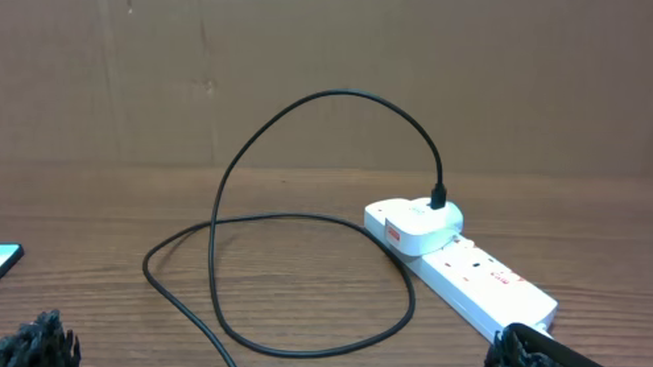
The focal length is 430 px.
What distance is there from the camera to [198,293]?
380mm

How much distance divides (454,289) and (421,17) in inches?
13.97

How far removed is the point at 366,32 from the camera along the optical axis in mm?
565

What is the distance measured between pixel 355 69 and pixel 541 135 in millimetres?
276

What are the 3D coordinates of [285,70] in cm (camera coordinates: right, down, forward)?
(-5.7, -15.5, 58.7)

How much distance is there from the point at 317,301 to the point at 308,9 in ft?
1.229

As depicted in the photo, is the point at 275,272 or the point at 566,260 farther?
the point at 566,260

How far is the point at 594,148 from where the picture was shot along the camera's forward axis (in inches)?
24.66

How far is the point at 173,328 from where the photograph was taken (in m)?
0.340

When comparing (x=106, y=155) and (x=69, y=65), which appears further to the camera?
(x=106, y=155)

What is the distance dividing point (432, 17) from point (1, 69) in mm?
612

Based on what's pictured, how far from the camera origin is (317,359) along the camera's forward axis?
319mm

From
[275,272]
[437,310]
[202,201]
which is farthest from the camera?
[202,201]

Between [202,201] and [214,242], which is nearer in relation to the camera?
[214,242]

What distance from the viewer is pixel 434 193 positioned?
0.406 m

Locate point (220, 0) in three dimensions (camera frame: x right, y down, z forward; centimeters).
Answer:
(-13.9, -23.9, 55.1)

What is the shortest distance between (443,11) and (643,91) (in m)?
0.286

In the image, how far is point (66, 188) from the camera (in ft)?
1.854

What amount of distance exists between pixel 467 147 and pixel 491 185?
2.56 inches

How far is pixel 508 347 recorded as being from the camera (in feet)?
0.313

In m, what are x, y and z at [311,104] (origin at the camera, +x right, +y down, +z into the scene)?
(-0.022, -0.111, 0.606)

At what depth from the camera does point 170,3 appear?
55.2 centimetres

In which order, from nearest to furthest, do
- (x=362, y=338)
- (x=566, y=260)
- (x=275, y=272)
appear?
1. (x=362, y=338)
2. (x=275, y=272)
3. (x=566, y=260)
